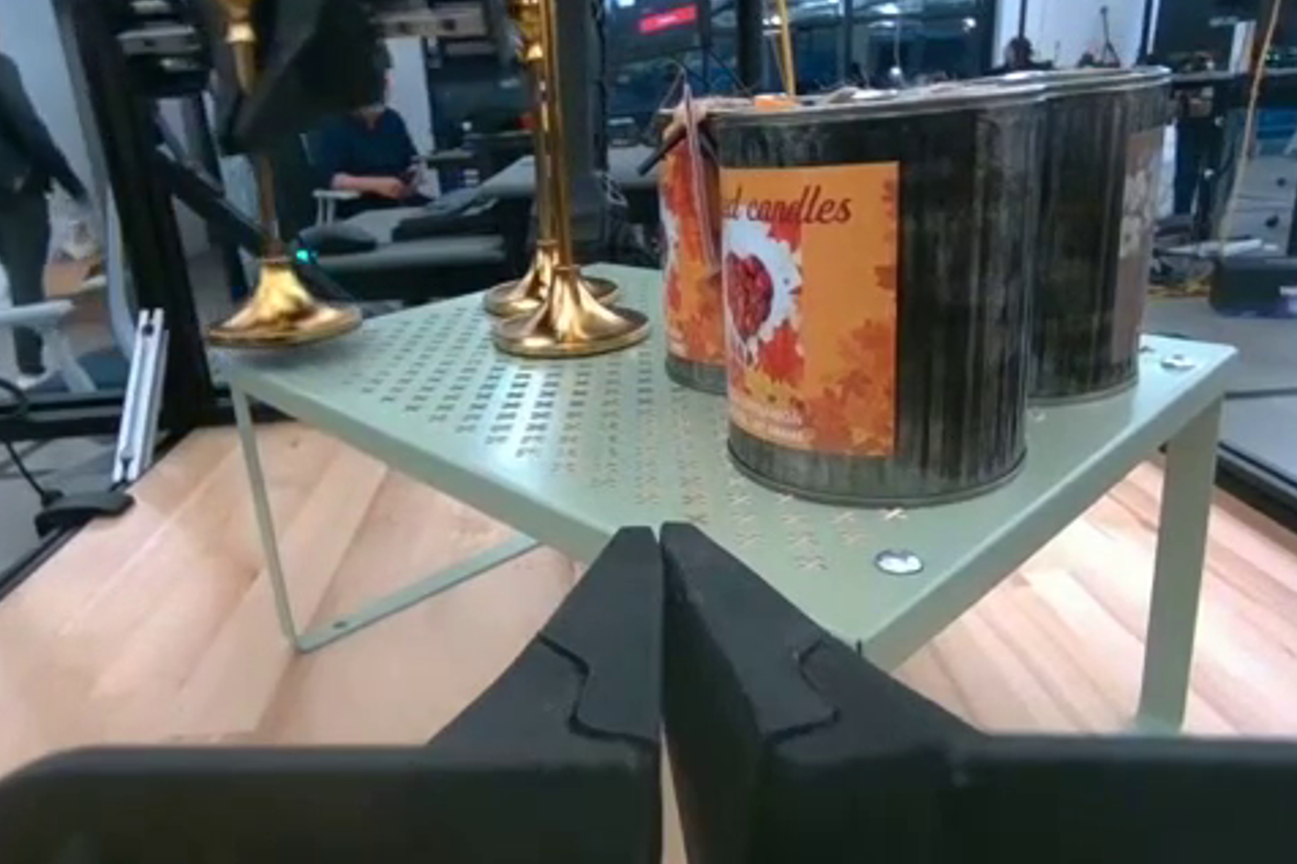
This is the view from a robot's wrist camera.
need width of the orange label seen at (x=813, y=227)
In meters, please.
about 0.036 m
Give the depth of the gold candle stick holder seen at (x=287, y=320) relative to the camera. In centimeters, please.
about 37.1 cm
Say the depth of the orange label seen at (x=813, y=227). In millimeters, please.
about 171 mm
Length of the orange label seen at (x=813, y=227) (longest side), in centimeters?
about 5.8 cm
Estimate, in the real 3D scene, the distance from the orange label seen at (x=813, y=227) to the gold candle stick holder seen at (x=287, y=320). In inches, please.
about 10.3 in
